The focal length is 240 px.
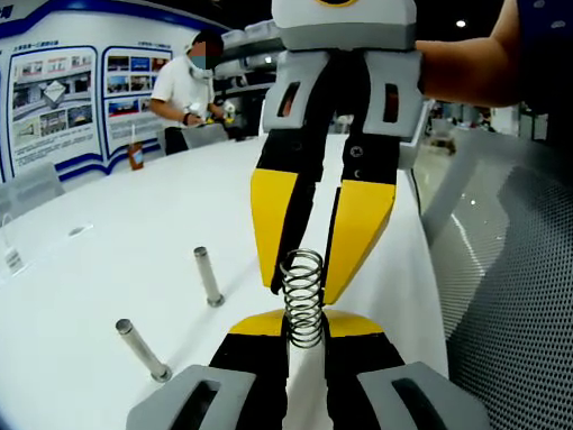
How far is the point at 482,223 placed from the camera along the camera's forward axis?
0.22 meters

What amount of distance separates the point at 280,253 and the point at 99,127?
96.96 inches

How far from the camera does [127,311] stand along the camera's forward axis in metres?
0.19

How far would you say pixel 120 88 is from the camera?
168.5cm

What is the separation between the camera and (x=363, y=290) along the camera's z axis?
0.698 ft

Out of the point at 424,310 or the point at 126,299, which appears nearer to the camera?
the point at 424,310

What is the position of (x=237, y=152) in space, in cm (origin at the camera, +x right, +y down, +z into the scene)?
(-22.3, -28.2, 103.6)

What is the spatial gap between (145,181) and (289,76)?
2.421ft

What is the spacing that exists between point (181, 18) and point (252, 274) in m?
3.28

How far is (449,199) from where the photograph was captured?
11.36 inches

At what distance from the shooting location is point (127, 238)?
0.33m

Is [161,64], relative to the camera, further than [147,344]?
Yes

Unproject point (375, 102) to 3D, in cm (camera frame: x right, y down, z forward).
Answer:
(3.9, -4.9, 9.2)

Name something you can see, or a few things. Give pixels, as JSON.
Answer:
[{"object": "held spring", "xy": [302, 295]}]

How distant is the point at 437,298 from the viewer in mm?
184

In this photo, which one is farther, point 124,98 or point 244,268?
point 124,98

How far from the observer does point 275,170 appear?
0.10m

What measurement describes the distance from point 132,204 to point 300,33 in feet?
1.74
